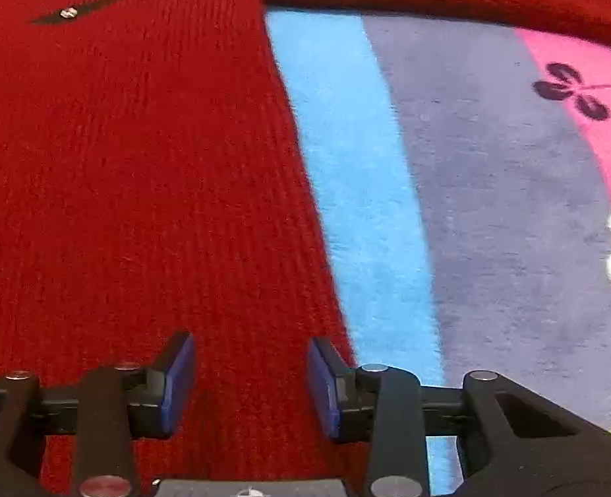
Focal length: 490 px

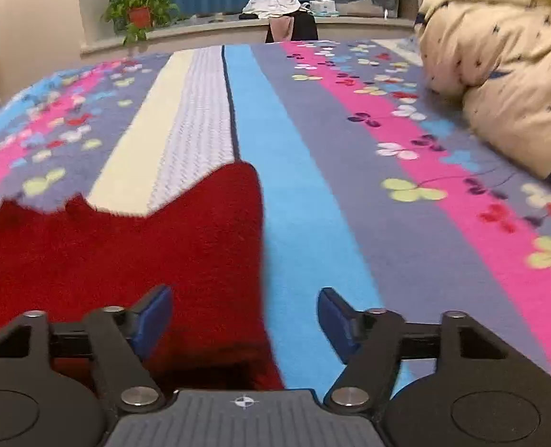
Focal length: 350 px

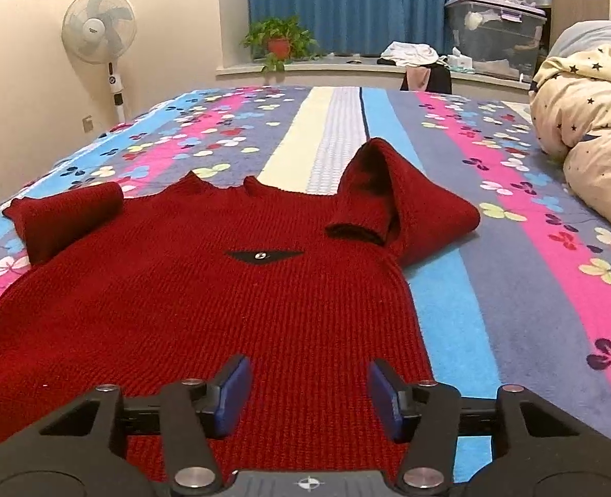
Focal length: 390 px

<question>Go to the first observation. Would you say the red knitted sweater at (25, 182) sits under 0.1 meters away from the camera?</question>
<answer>Nope.</answer>
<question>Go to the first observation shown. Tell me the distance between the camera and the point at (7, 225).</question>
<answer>The point at (7, 225) sits about 0.22 meters away.</answer>
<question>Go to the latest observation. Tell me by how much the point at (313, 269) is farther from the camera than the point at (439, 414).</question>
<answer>I'd say 0.33 meters.</answer>
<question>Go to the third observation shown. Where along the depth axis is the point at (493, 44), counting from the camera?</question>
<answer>1.80 meters, roughly.</answer>
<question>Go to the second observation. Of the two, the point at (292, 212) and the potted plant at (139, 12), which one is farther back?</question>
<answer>The potted plant at (139, 12) is the more distant one.</answer>
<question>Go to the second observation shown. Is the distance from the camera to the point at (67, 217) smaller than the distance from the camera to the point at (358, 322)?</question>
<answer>Nope.</answer>
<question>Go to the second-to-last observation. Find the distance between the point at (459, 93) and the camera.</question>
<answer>Approximately 0.61 meters.</answer>
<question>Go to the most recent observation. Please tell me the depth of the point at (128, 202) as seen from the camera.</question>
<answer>0.56 meters.</answer>
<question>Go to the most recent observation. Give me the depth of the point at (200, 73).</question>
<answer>Depth: 2.02 meters.</answer>
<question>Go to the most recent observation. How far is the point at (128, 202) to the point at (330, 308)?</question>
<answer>Close to 0.38 meters.</answer>
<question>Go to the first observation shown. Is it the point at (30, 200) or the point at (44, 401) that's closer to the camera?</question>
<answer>That's the point at (44, 401).</answer>
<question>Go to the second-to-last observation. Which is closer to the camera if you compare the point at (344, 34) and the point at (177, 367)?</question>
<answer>The point at (177, 367) is the nearer one.</answer>
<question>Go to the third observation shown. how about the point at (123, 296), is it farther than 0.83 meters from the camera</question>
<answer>Nope.</answer>
